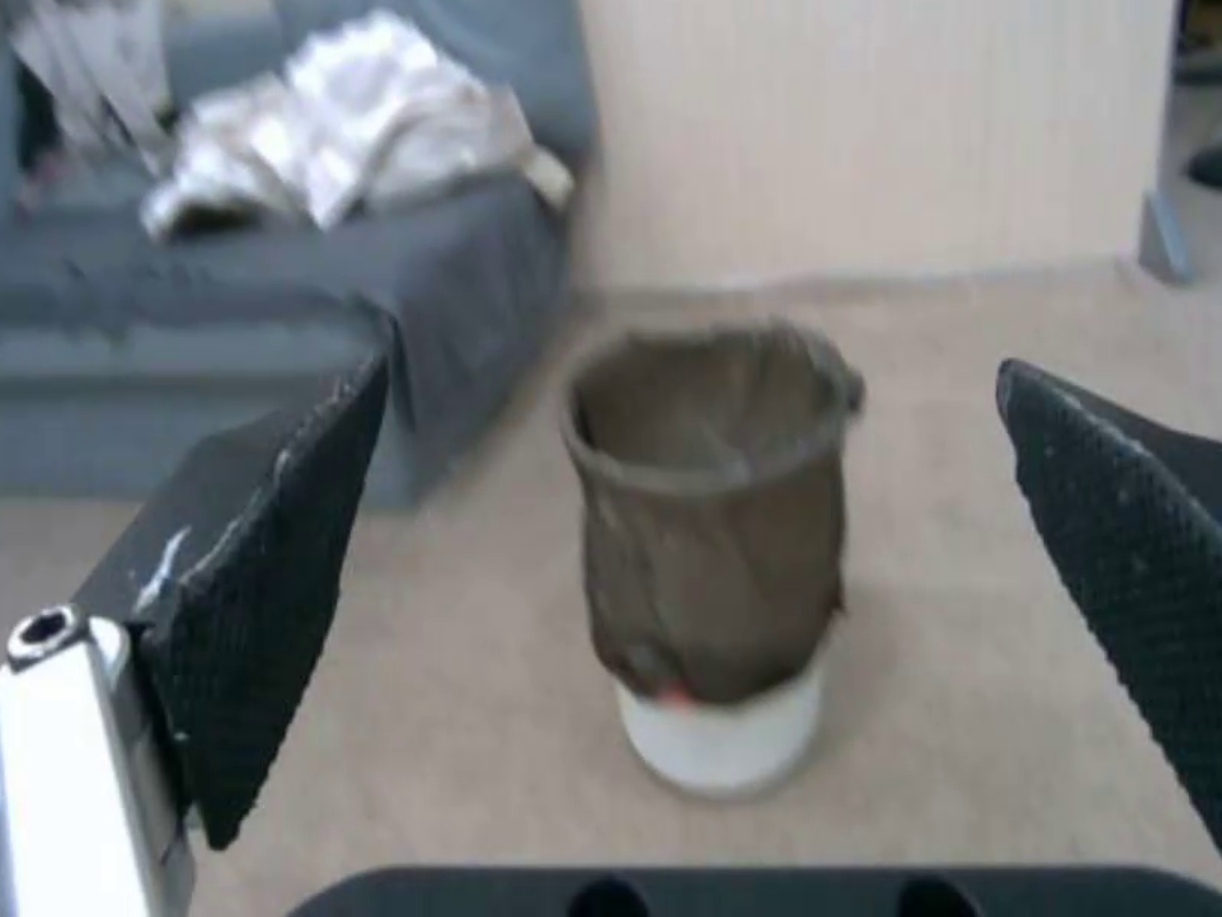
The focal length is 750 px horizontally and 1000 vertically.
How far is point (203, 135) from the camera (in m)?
1.368
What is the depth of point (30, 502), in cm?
123.6
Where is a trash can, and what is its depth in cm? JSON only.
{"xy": [713, 541], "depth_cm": 53.5}
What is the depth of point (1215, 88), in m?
2.513
